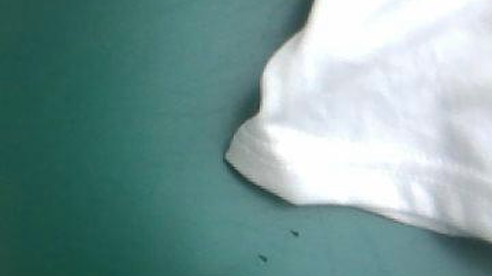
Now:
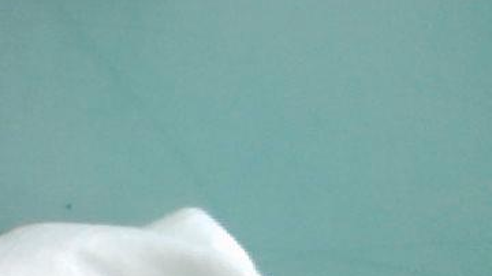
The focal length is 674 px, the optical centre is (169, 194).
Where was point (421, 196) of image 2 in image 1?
out of view
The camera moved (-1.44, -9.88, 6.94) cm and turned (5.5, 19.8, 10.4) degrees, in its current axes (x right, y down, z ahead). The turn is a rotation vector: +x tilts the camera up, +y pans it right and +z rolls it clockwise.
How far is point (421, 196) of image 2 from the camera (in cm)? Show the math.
In image 1: out of view, so can't triangulate
Depth ≈ 21.7 cm
